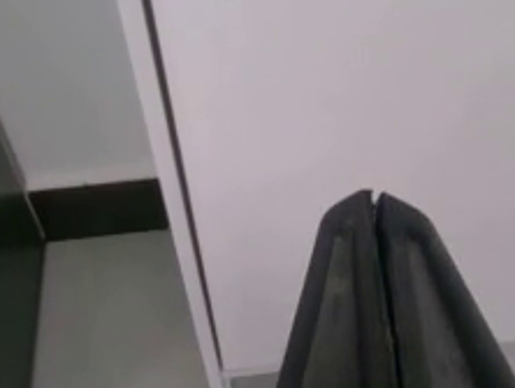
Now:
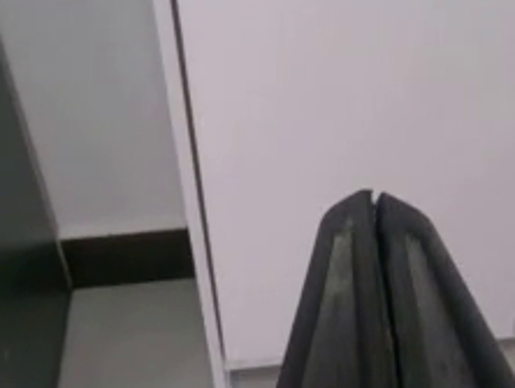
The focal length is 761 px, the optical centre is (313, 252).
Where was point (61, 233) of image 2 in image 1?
[28, 184]
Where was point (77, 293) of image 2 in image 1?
[51, 247]
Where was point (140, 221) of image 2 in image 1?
[117, 170]
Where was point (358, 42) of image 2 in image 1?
[400, 23]
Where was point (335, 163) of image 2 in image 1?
[360, 168]
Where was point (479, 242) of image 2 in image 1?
out of view
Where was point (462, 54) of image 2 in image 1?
out of view
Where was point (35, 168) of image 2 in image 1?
out of view
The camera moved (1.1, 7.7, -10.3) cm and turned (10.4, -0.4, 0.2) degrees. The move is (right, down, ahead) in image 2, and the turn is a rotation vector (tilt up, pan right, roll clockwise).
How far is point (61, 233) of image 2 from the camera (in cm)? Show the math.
Same point in image 1: (28, 184)
Lens distortion: small
Corrected for the turn = (28, 184) rotated by (-10.4, 0.4, -0.2) degrees = (34, 323)
Shift in y = 323 - 233 = 90 px
Pixels from centre = 323 - 252 = 71 px
Depth = (focal length · move down - pixels from centre · move ahead) / shift = (761 · 7.7 - 71 · (-10.3)) / 90 = (5859.7 - (-731.3)) / 90 = 6591 / 90 = 73.2 cm
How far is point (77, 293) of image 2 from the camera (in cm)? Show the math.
Same point in image 1: (51, 247)
Lens distortion: small
Corrected for the turn = (51, 247) rotated by (-10.4, 0.4, -0.2) degrees = (53, 387)
Shift in y = 387 - 293 = 94 px
Pixels from centre = 387 - 252 = 135 px
Depth = (focal length · move down - pixels from centre · move ahead) / shift = (761 · 7.7 - 135 · (-10.3)) / 94 = (5859.7 - (-1390.5)) / 94 = 7250.2 / 94 = 77.1 cm
